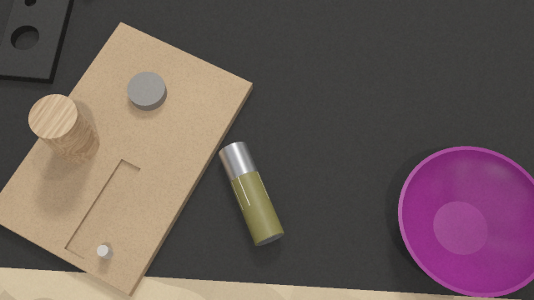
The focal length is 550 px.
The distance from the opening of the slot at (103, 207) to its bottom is 3 millimeters.
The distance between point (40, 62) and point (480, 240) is 343 millimeters.
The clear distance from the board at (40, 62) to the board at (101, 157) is 21 millimeters.
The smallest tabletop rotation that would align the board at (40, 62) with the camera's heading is 6 deg.
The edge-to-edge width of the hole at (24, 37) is 22 millimeters.
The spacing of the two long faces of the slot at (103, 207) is 16 millimeters.
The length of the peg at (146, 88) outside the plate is 9 millimeters.
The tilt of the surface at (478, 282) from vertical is 43 deg.
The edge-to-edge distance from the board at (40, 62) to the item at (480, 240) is 267 millimeters.
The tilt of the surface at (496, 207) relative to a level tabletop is 39 deg.
